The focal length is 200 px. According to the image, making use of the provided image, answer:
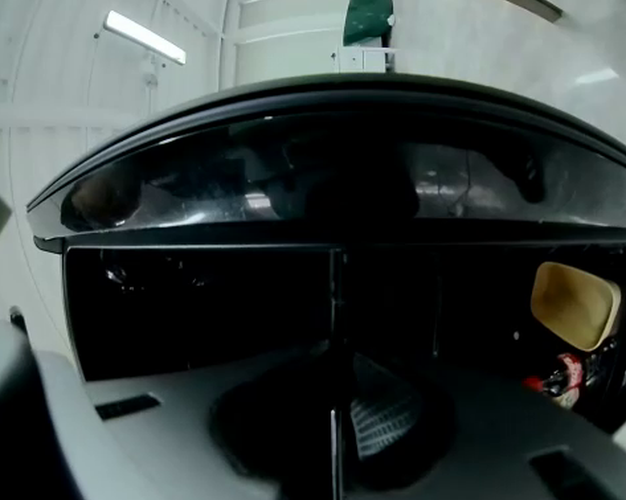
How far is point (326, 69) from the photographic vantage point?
2331mm

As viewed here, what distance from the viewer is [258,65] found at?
2.455 metres

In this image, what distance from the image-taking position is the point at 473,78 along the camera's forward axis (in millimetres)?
611

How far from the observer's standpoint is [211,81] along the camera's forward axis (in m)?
2.427

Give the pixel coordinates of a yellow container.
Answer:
(576, 302)

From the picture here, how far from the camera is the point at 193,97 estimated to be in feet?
7.453

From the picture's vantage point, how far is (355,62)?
1.849 metres

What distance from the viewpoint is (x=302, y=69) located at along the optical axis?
2.387 meters

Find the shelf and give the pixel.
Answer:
[336, 289]
